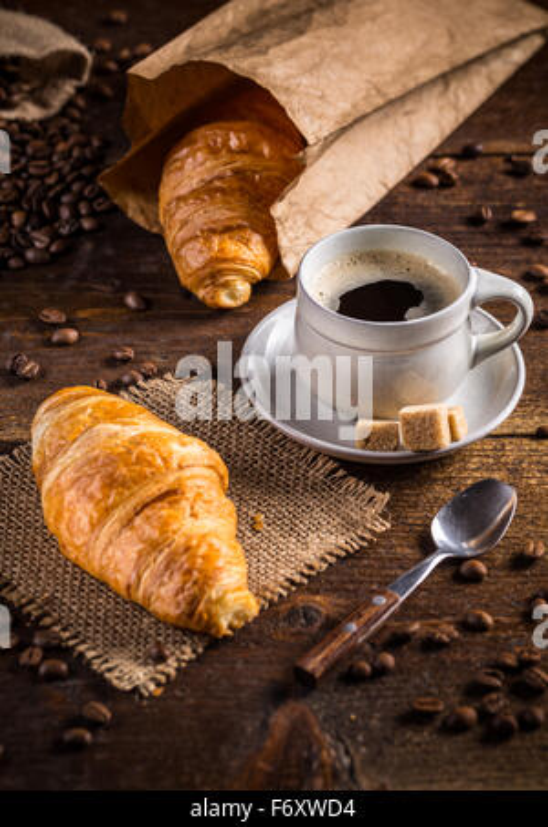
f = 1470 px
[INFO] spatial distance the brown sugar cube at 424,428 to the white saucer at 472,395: 59 mm
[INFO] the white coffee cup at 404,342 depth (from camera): 719 mm
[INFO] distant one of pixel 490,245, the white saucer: pixel 490,245
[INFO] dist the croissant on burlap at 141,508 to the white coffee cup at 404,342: 156 mm
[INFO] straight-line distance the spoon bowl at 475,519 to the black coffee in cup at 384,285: 136 mm
